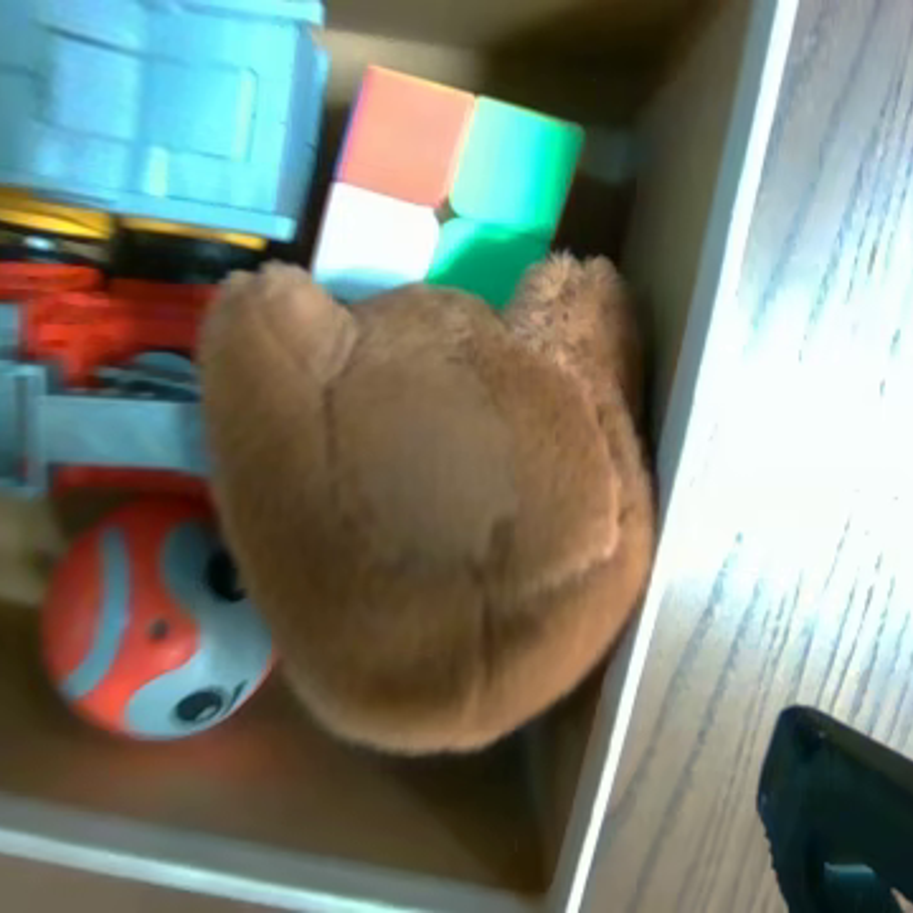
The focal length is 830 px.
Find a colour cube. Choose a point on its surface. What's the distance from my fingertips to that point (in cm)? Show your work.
Where the fingertips would meet: pixel (349, 749), depth ≈ 9.5 cm
Colour cube: pixel (457, 163), depth ≈ 17.4 cm
Forward = object depth - fingertip depth = 17.4 - 9.5 = 7.9 cm
Right of the fingertips ≈ 2.2 cm
Down from the fingertips ≈ -9.6 cm
Distance = √(forward² + right² + down²) = √(7.9² + 2.2² + (-9.6)²) = 12.6 cm
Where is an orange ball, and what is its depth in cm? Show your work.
Pixel: (158, 645)
Edge pixels: (97, 526), (196, 732)
Size in the image = √((196 - 97)² + (732 - 526)²) = 229 px
Real size ≈ 5.2 cm
Distance from the camera = focal length · real size / size in the image = 830 · 5.2 / 229 = 18.8 cm
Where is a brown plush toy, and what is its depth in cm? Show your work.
Pixel: (434, 480)
Edge pixels: (414, 287), (455, 750)
Size in the image = √((455 - 414)² + (750 - 287)²) = 465 px
Real size ≈ 8.4 cm
Distance from the camera = focal length · real size / size in the image = 830 · 8.4 / 465 = 15.0 cm
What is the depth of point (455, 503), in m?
0.14
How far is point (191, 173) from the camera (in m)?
0.17
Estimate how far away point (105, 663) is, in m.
0.18
